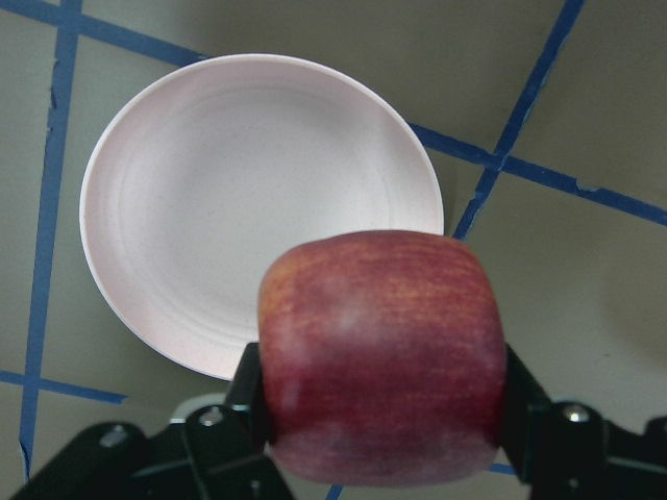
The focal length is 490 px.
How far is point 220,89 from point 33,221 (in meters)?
0.141

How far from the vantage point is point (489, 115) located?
276mm

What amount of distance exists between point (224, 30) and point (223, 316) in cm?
16.8

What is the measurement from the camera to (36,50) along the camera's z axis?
0.801 feet

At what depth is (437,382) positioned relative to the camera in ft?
0.409

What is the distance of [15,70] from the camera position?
247 mm

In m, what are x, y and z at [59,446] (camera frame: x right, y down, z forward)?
(-0.209, 0.147, 0.359)

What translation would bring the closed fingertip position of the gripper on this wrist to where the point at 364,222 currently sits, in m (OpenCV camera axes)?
(0.002, -0.054, 0.135)

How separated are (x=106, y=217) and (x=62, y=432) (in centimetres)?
19.1

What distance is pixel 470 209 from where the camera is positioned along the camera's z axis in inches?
11.84

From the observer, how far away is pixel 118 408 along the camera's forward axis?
0.348 m

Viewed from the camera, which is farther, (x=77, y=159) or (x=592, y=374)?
(x=592, y=374)

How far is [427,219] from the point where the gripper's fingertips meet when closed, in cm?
13.4

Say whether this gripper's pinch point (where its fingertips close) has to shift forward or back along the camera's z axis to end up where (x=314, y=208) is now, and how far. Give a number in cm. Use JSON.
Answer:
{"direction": "forward", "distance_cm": 12.9}

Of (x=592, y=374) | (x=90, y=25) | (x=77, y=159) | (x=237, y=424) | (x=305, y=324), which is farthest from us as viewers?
(x=592, y=374)

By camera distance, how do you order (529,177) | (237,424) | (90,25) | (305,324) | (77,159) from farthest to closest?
(529,177) → (77,159) → (90,25) → (305,324) → (237,424)

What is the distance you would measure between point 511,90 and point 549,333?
0.176m

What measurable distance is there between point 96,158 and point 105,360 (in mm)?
154

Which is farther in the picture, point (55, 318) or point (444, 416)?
point (55, 318)

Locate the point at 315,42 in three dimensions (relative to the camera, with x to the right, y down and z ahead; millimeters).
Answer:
(-14, -107, 253)

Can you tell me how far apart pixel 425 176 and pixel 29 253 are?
23.8 centimetres

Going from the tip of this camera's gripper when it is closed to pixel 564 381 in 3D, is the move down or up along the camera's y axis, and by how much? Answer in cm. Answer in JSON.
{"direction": "down", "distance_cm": 6.3}

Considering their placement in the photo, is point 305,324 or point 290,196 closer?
point 305,324

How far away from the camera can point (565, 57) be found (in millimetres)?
266

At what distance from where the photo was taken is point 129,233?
27.7 cm

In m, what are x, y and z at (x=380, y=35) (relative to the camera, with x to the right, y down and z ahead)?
(0.020, -0.111, 0.254)

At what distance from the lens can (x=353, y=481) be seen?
131mm
